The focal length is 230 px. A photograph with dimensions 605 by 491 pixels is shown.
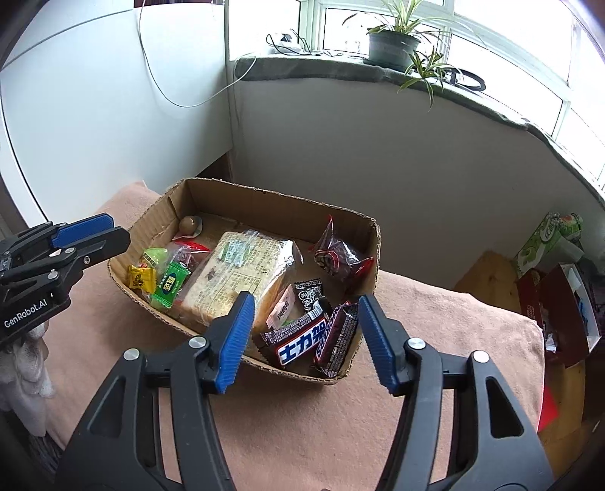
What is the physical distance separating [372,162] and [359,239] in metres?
0.440

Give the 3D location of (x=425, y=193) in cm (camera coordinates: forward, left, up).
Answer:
(61.3, -35.7, 13.4)

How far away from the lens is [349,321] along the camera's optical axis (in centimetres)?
17.8

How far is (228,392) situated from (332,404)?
9.5 cm

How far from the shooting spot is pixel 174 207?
0.276 meters

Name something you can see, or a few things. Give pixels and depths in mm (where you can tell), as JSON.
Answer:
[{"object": "open cardboard box", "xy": [178, 206], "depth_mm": 282}, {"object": "yellow candy", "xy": [141, 278], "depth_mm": 208}, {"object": "potted plant", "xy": [393, 45]}, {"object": "red-and-clear bag", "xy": [337, 257]}, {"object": "green packet", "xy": [172, 280], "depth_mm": 207}, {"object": "wrapped bread loaf", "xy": [235, 280], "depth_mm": 203}]

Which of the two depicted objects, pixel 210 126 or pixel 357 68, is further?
pixel 210 126

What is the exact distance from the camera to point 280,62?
496mm

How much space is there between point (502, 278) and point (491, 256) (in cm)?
9.7

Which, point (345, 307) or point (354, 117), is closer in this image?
point (345, 307)

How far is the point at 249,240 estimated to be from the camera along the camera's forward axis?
0.241m

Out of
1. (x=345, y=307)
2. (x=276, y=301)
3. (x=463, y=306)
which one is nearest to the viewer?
(x=345, y=307)

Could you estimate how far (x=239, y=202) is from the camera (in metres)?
0.282

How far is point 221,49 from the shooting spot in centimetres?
48.3

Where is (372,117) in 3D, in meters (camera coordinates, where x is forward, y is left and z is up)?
(0.525, -0.177, 0.315)

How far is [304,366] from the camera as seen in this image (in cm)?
19.1

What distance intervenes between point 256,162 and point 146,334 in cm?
68.0

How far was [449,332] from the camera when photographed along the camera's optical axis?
0.215 meters
